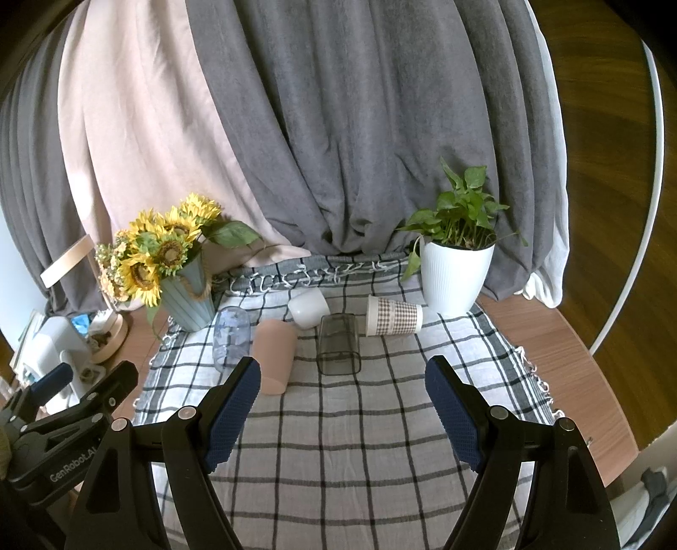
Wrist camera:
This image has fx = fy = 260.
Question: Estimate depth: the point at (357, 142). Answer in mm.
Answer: 412

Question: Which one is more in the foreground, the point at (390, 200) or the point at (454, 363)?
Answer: point at (454, 363)

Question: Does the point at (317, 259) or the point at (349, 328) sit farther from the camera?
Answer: point at (317, 259)

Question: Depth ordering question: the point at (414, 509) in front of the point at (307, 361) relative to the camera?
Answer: Yes

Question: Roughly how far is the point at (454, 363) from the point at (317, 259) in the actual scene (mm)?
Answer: 386

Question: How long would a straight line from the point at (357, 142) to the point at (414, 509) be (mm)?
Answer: 560

